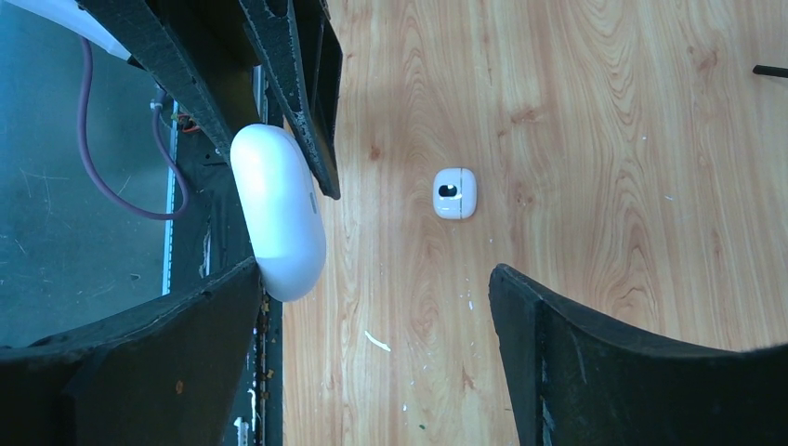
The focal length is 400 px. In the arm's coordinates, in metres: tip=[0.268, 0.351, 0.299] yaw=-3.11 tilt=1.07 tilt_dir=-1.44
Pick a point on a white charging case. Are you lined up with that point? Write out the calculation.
White charging case: pixel (271, 174)
Going straight down, the gripper lands at: (434, 285)
Gap right in the image: about -0.027 m
Gap up in the image: about 0.029 m
Image right, in the arm's axes = (cos(yaw), sin(yaw)) = (cos(-3.11), sin(-3.11)) = (-1.000, -0.032)
Image up, in the arm's axes = (-sin(yaw), cos(yaw)) = (0.032, -1.000)
Move = gap right * image right + gap up * image up = -0.027 * (-1.000, -0.032) + 0.029 * (0.032, -1.000) = (0.028, -0.028) m
New position = tip + move = (0.268, 0.351) + (0.028, -0.028) = (0.296, 0.323) m
Distance to move = sqrt(0.028^2 + (-0.028)^2) = 0.040 m
Lined up (within 0.02 m)? 0.040 >= 0.02, so no
